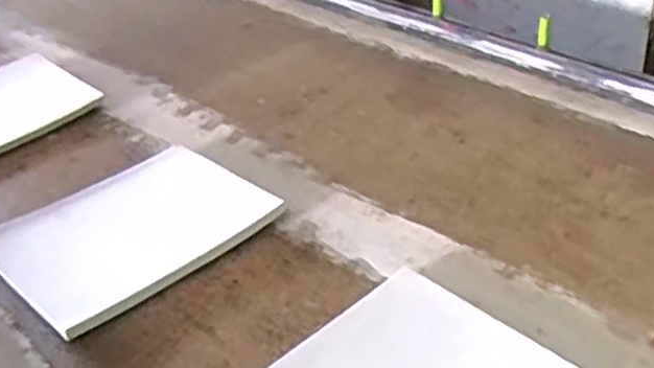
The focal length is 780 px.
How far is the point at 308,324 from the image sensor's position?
2.338 ft

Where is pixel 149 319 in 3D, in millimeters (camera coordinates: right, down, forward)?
(-167, 128, 734)

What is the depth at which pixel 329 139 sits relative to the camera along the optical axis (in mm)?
988

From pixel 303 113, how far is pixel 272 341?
0.420m

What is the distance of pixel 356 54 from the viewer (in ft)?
3.890

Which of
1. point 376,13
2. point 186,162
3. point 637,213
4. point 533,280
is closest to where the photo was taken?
point 533,280

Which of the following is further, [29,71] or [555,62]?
[29,71]

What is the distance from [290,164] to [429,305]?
30.6 cm

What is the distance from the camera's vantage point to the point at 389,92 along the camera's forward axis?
107.5cm

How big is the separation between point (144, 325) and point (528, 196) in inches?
17.04

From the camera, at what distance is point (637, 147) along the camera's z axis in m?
0.916

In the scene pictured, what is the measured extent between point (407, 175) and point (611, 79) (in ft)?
1.074

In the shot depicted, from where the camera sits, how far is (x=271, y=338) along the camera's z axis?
70.5 cm

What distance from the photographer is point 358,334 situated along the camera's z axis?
2.240 feet

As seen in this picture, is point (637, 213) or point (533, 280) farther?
point (637, 213)

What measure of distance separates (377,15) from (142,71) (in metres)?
0.394

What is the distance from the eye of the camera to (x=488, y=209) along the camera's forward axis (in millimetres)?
849

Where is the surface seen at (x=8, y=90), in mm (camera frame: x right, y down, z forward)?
(-500, -147, 1225)

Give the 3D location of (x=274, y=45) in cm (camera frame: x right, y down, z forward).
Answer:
(-8.1, -21.3, 119.9)

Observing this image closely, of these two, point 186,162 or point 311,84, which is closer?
point 186,162

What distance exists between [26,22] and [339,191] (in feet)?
2.779

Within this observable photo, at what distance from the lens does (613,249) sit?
78.8cm

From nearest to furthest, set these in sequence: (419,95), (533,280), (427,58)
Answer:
(533,280) → (419,95) → (427,58)
